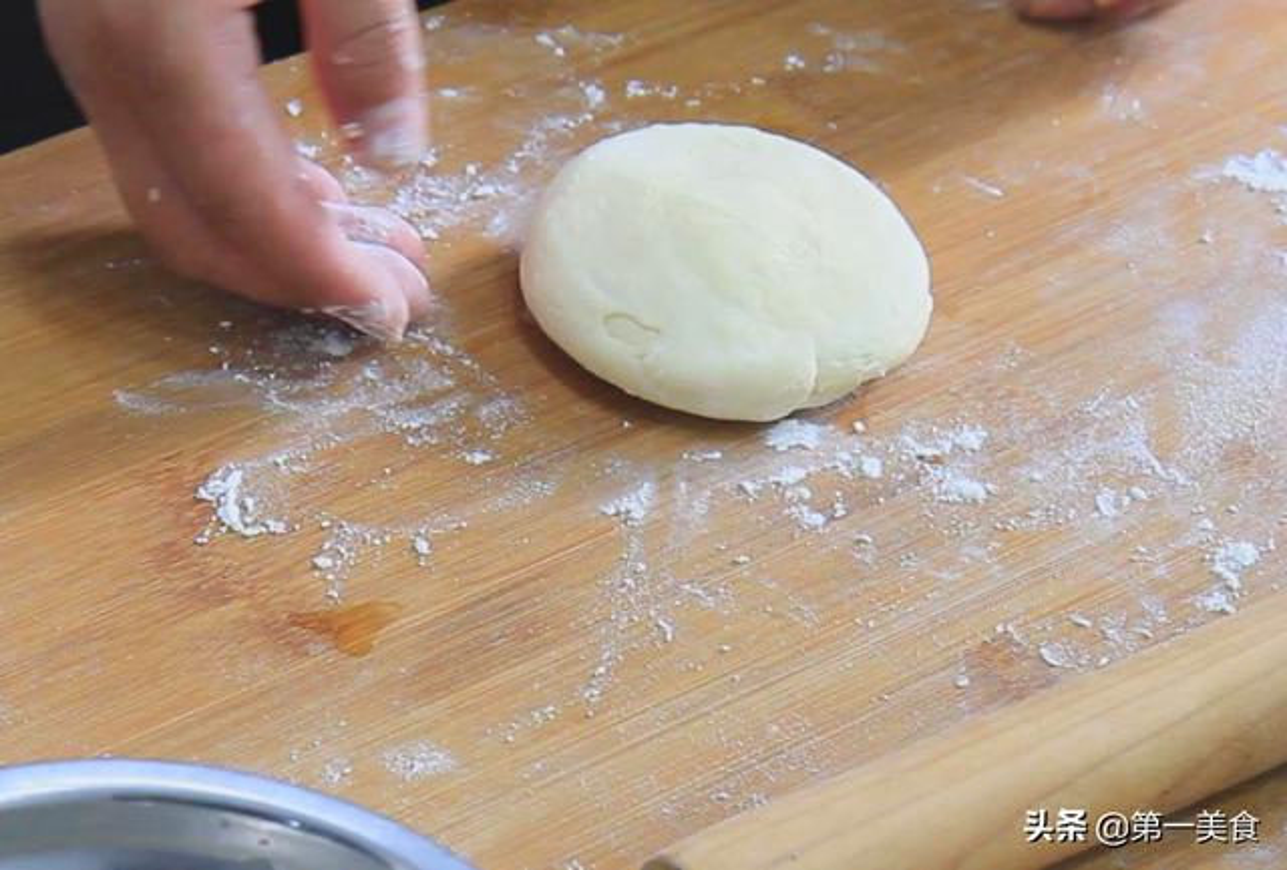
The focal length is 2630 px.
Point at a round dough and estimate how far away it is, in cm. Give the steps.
Pixel: (726, 270)
Edges: (529, 238), (932, 306)
Apparent size = sqrt((932 - 529)**2 + (306 - 238)**2) = 409 px
Real size ~ 8.3 cm
Depth = focal length * real size / apparent size = 2630 * 8.3 / 409 = 53.4 cm
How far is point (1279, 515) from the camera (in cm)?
51.7
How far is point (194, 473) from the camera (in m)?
0.516
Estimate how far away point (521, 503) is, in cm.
51.4
